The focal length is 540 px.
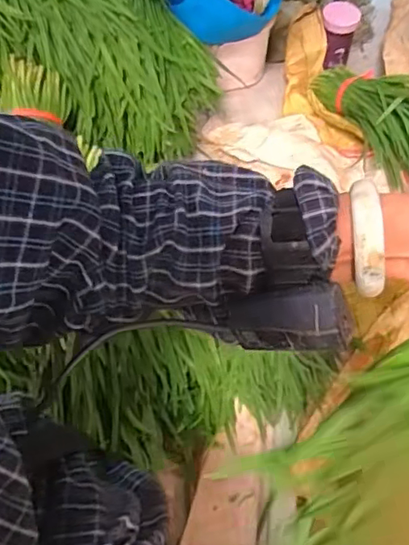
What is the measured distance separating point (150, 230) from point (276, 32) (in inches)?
33.66

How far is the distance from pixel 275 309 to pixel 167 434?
52.9 centimetres

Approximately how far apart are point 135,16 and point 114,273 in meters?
0.617

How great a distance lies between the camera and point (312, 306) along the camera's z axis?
0.295 meters

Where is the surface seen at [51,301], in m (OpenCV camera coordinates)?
(-0.088, 0.014, 0.330)

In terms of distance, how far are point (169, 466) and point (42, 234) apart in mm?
592

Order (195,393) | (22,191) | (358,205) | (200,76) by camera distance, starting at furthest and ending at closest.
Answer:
1. (200,76)
2. (195,393)
3. (358,205)
4. (22,191)

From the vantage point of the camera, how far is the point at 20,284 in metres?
0.271

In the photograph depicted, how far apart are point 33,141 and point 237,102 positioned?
847mm

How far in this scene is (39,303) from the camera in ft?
1.077

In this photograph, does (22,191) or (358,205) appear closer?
(22,191)

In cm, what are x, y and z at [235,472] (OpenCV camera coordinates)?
(4.5, 25.8, 75.1)

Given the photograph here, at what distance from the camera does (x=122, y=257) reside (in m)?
0.329

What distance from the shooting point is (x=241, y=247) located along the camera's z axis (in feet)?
1.037

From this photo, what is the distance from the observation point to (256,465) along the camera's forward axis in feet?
2.450

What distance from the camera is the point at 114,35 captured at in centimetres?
81.5

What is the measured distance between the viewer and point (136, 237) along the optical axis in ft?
1.071

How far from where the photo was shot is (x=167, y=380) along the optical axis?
78.6 cm

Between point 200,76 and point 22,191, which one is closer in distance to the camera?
point 22,191

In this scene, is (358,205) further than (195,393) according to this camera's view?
No

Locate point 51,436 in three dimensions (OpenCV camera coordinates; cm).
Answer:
(-12.1, 12.8, 46.8)

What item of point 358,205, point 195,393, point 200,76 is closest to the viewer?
point 358,205

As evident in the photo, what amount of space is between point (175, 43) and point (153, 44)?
0.227 ft
